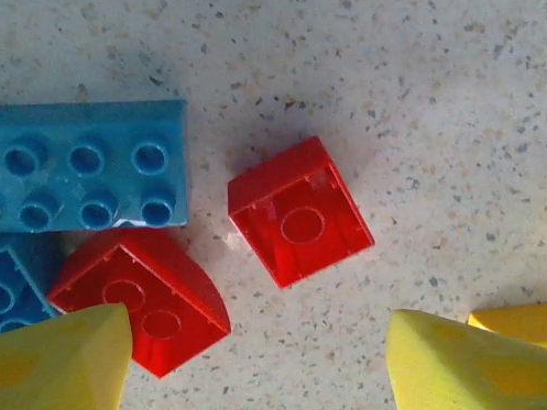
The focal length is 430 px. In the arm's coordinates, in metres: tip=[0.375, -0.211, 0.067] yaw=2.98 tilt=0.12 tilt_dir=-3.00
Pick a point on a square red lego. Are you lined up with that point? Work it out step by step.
Square red lego: pixel (302, 226)
Spot straight below the gripper: (245, 247)
Offset right in the image ≈ 0.016 m
Offset up in the image ≈ 0.005 m
Image right, in the arm's axes = (cos(yaw), sin(yaw)) = (cos(2.98), sin(2.98)) = (-0.987, 0.161)
Image up, in the arm's axes = (-sin(yaw), cos(yaw)) = (-0.161, -0.987)
Move = offset right × image right + offset up × image up = 0.016 × (-0.987, 0.161) + 0.005 × (-0.161, -0.987) = (-0.017, -0.002) m
New position = tip + move = (0.375, -0.211) + (-0.017, -0.002) = (0.358, -0.213) m
Distance to move = √((-0.017)² + (-0.002)²) = 0.017 m
Lined up (within 0.02 m)? 0.017 < 0.02, so yes
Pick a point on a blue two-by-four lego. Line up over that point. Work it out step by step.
Blue two-by-four lego: pixel (65, 179)
Spot straight below the gripper: (245, 247)
Offset right in the image ≈ -0.047 m
Offset up in the image ≈ 0.022 m
Image right, in the arm's axes = (cos(yaw), sin(yaw)) = (cos(2.98), sin(2.98)) = (-0.987, 0.161)
Image up, in the arm's axes = (-sin(yaw), cos(yaw)) = (-0.161, -0.987)
Move = offset right × image right + offset up × image up = -0.047 × (-0.987, 0.161) + 0.022 × (-0.161, -0.987) = (0.043, -0.029) m
New position = tip + move = (0.375, -0.211) + (0.043, -0.029) = (0.418, -0.240) m
Distance to move = √(0.043² + (-0.029)²) = 0.052 m
Lined up before the move (within 0.02 m)? 0.052 ≥ 0.02, so no
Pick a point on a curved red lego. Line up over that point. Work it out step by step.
Curved red lego: pixel (142, 295)
Spot straight below the gripper: (245, 247)
Offset right in the image ≈ -0.032 m
Offset up in the image ≈ -0.017 m
Image right, in the arm's axes = (cos(yaw), sin(yaw)) = (cos(2.98), sin(2.98)) = (-0.987, 0.161)
Image up, in the arm's axes = (-sin(yaw), cos(yaw)) = (-0.161, -0.987)
Move = offset right × image right + offset up × image up = -0.032 × (-0.987, 0.161) + (-0.017) × (-0.161, -0.987) = (0.034, 0.012) m
New position = tip + move = (0.375, -0.211) + (0.034, 0.012) = (0.409, -0.199) m
Distance to move = √(0.034² + 0.012²) = 0.036 m
Lined up before the move (within 0.02 m)? 0.036 ≥ 0.02, so no
